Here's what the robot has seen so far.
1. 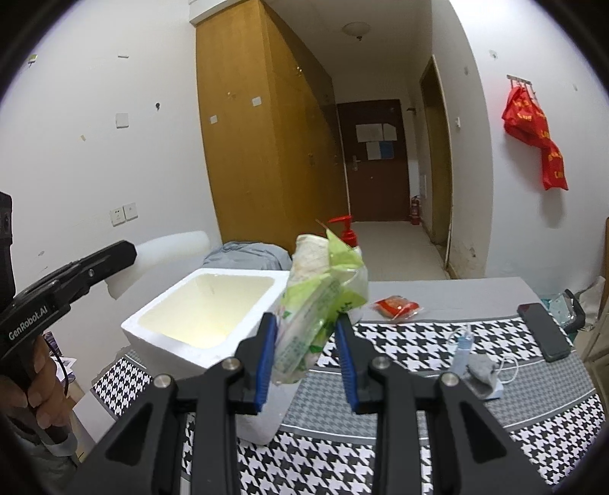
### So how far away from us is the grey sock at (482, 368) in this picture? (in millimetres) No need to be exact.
220

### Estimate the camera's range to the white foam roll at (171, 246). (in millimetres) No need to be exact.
158

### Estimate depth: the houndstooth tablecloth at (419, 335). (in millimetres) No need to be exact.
363

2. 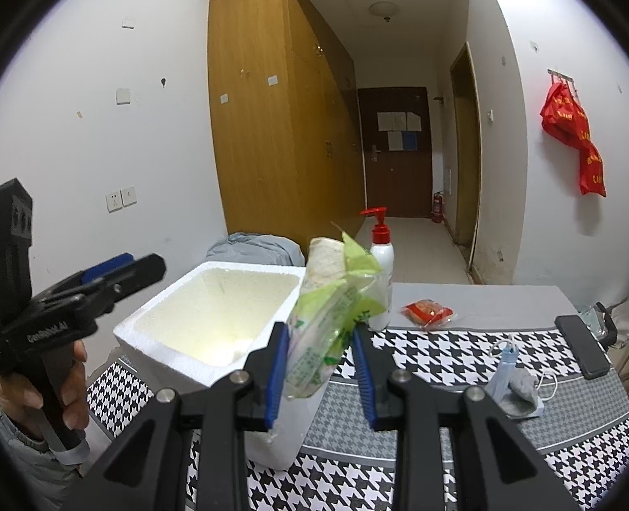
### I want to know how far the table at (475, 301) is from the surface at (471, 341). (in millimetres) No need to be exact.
128

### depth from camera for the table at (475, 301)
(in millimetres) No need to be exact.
430

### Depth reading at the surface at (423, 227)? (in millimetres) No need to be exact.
3264

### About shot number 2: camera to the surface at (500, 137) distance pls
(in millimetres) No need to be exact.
1137

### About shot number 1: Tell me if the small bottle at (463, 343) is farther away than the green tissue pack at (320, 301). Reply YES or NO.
YES

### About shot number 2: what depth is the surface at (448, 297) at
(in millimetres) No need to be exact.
460

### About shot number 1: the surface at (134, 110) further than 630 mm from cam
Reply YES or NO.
YES

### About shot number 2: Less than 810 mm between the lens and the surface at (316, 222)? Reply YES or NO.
NO

